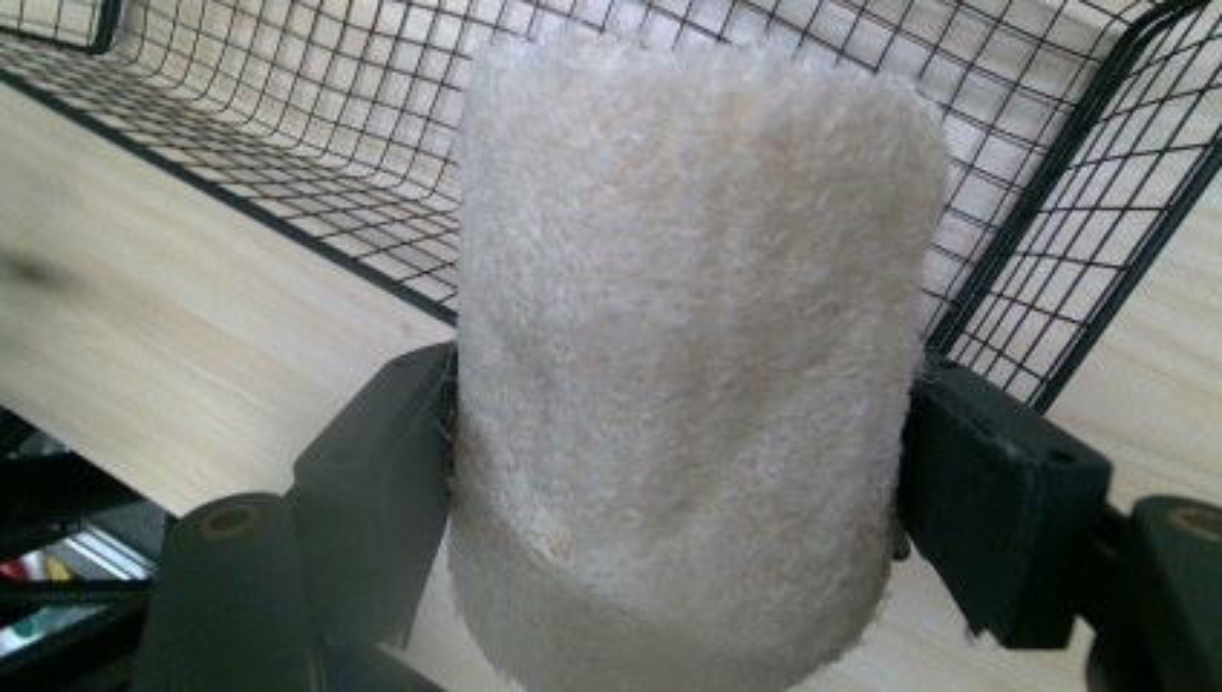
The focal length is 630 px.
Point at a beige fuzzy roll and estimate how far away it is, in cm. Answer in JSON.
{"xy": [701, 185], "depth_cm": 6.1}
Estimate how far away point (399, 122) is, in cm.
24.3
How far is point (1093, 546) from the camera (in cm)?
6.7
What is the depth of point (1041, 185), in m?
0.186
